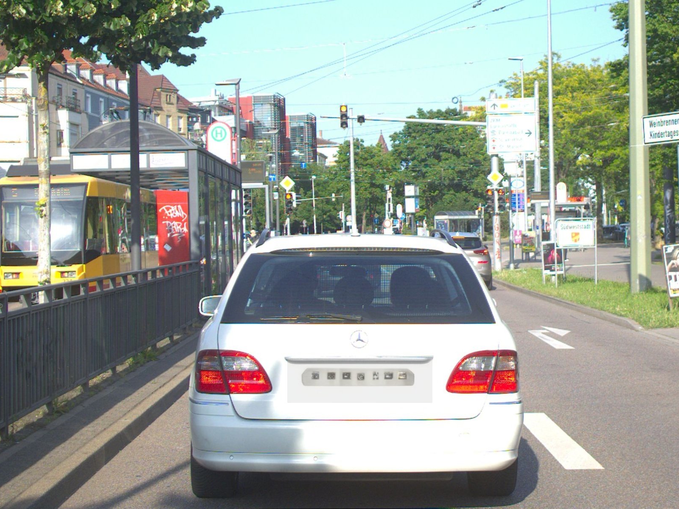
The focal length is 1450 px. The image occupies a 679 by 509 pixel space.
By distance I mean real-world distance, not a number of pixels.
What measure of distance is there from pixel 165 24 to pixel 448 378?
6.76 meters

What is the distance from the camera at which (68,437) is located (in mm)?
9794

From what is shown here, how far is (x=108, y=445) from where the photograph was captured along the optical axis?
9.49m

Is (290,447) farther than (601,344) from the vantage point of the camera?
No

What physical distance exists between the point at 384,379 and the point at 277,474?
2.33 ft

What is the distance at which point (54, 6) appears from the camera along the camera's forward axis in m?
12.4

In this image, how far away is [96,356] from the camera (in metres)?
12.3

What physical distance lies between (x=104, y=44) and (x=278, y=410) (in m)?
7.30

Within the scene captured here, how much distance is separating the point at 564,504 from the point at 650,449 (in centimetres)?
228

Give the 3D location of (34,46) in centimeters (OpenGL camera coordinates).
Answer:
(-263, 179, -1258)

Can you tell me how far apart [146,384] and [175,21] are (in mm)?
3234

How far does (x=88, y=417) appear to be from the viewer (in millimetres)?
10805

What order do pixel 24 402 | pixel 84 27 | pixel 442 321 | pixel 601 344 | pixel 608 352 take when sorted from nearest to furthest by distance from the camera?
1. pixel 442 321
2. pixel 24 402
3. pixel 84 27
4. pixel 608 352
5. pixel 601 344

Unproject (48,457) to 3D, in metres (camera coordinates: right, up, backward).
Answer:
(-1.78, -1.24, -8.92)

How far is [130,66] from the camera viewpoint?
44.5 ft

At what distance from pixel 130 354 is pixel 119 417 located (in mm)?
3317

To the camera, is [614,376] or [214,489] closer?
[214,489]

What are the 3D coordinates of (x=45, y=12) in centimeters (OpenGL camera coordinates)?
(-250, 205, -1240)

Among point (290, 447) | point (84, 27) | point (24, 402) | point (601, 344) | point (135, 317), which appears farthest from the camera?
point (601, 344)

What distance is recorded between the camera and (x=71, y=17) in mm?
12205

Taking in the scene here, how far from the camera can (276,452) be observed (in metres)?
6.82

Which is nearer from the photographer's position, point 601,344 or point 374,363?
point 374,363

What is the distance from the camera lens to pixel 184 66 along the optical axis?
44.6 ft
